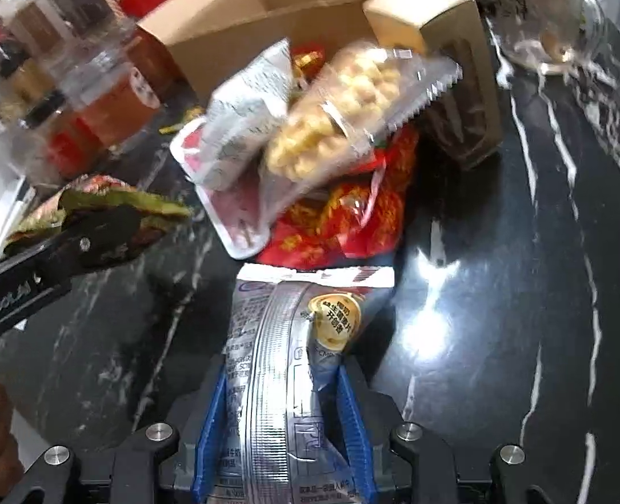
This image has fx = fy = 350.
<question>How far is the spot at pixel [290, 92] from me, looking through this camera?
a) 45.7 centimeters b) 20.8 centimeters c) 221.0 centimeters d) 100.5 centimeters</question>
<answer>b)</answer>
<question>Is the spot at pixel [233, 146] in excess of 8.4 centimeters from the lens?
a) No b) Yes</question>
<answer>b)</answer>
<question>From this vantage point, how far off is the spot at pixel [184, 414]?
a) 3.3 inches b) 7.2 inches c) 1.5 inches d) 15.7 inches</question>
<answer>a)</answer>
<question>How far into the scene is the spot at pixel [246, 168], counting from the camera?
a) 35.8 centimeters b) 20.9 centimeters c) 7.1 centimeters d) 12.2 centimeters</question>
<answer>b)</answer>
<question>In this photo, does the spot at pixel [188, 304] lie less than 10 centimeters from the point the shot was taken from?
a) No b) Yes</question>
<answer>a)</answer>
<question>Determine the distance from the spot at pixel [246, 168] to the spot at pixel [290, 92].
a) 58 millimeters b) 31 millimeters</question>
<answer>a)</answer>
